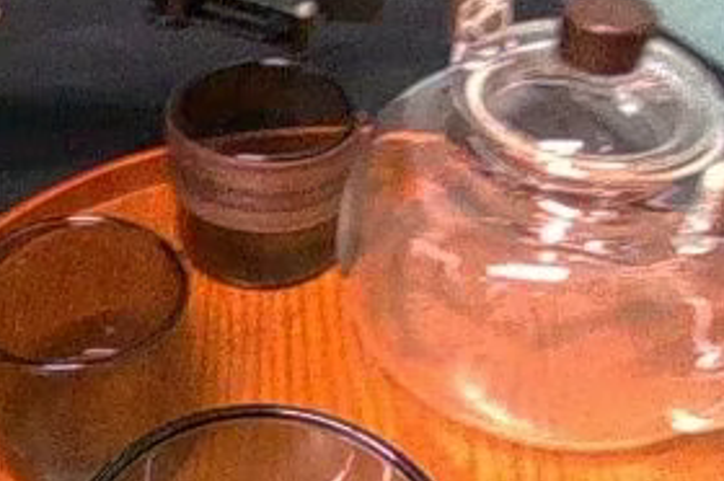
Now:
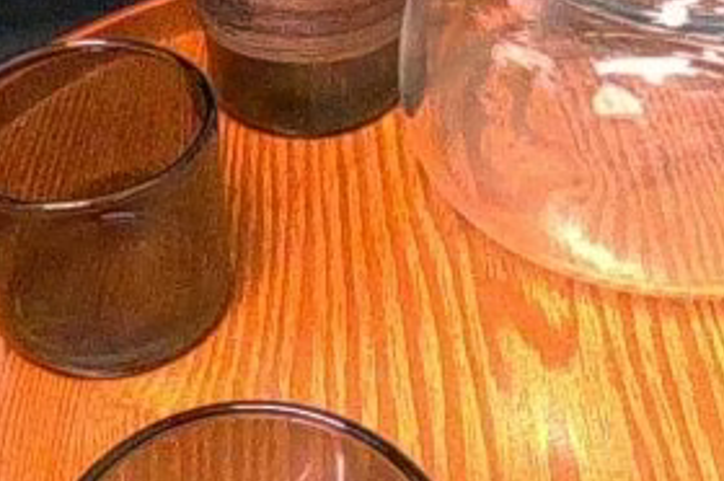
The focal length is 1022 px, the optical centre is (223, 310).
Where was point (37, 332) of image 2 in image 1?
[28, 456]
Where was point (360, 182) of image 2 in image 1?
[302, 331]
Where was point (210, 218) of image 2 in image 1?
[180, 371]
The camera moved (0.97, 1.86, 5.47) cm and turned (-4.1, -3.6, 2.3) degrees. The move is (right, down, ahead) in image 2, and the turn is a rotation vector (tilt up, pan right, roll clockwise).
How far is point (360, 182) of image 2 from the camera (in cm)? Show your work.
Same point in image 1: (302, 331)
Lens distortion: small
With the camera's turn undone = (302, 331) rotated by (4.1, 3.6, -2.3) degrees = (366, 253)
Parallax in y = 253 − 182 = 71 px
Pixels from centre = 253 − 310 = -57 px
Depth = (focal length × move down − pixels from centre × move ahead) / parallax = (1022 × 1.86 − (-57) × 5.47) / 71 = (1900.92 − (-311.79)) / 71 = 2212.71 / 71 = 31.2 cm
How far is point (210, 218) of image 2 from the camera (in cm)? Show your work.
Same point in image 1: (180, 371)
Lens distortion: small
With the camera's turn undone = (180, 371) rotated by (4.1, 3.6, -2.3) degrees = (245, 298)
Parallax in y = 298 − 218 = 80 px
Pixels from centre = 298 − 310 = -12 px
Depth = (focal length × move down − pixels from centre × move ahead) / parallax = (1022 × 1.86 − (-12) × 5.47) / 80 = (1900.92 − (-65.64)) / 80 = 1966.56 / 80 = 24.6 cm
